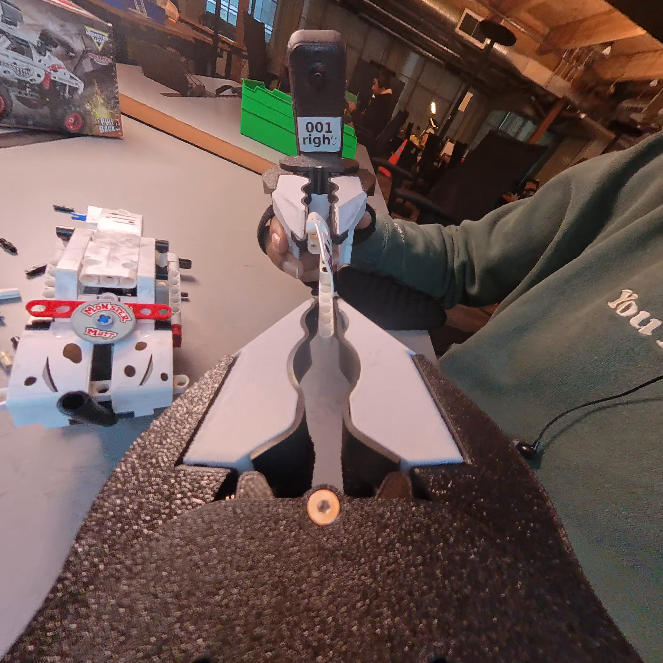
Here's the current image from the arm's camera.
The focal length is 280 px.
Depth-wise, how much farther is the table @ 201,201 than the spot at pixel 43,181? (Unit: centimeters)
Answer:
11.2
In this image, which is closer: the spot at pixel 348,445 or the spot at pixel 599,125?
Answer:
spot at pixel 348,445
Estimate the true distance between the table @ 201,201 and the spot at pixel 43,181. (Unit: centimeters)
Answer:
17.2
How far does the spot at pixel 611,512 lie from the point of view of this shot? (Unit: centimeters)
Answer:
17.0
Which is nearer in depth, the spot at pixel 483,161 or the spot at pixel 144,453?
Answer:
spot at pixel 144,453
